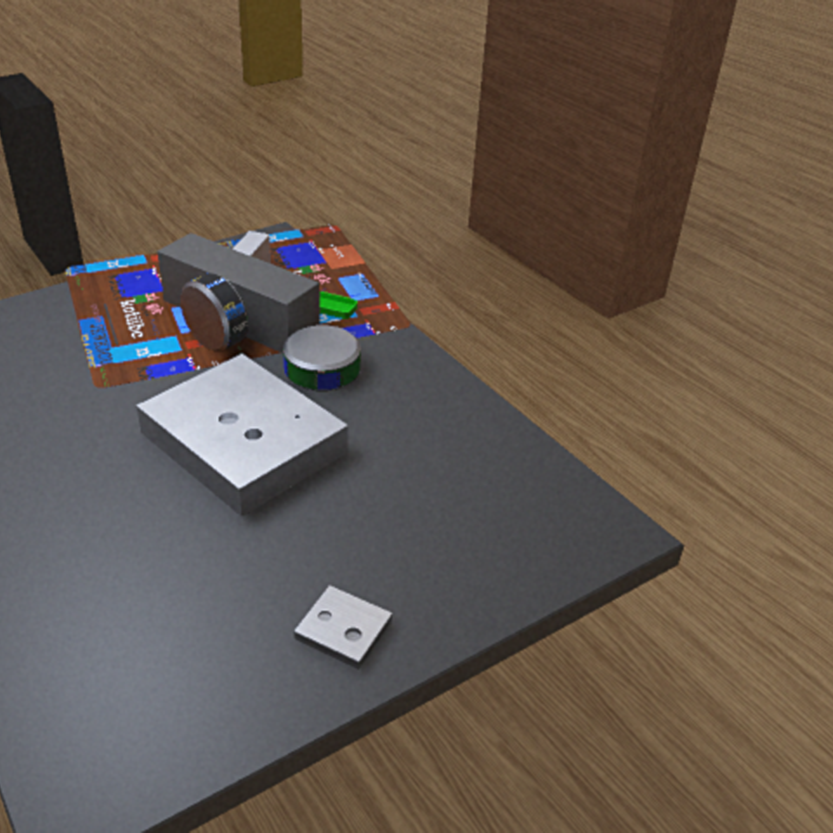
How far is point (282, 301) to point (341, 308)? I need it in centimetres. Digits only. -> 13.4
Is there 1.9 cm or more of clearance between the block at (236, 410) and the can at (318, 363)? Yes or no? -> Yes.
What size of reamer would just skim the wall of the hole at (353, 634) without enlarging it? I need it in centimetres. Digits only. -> 1.4
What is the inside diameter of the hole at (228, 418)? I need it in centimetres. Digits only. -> 2.0
